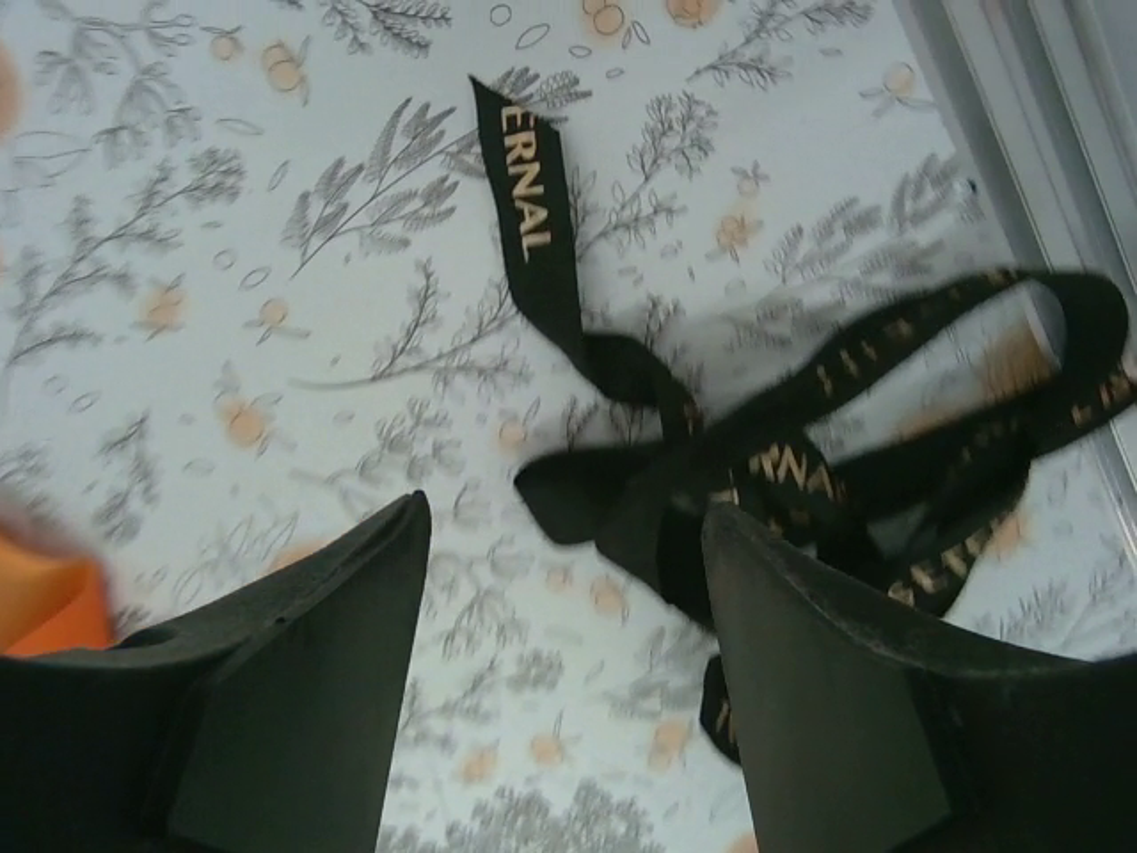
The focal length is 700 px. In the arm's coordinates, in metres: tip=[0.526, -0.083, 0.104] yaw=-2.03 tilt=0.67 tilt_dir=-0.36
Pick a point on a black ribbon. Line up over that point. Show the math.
Black ribbon: at (636, 502)
Where the gripper would land: (589, 427)
Offset right in the picture: about 0.016 m
Offset up in the picture: about -0.018 m
Picture right, in the arm's axes = (cos(yaw), sin(yaw)) = (cos(-2.03), sin(-2.03)) = (-0.443, -0.896)
Picture up, in the arm's axes = (-sin(yaw), cos(yaw)) = (0.896, -0.443)
Move = offset right * picture right + offset up * picture up = 0.016 * (-0.443, -0.896) + (-0.018) * (0.896, -0.443) = (-0.023, -0.006) m
Goal = tip + move = (0.526, -0.083) + (-0.023, -0.006) = (0.503, -0.089) m
Length of the move = sqrt((-0.023)^2 + (-0.006)^2) = 0.024 m
Lined up before the move (within 0.02 m)? 0.024 >= 0.02, so no
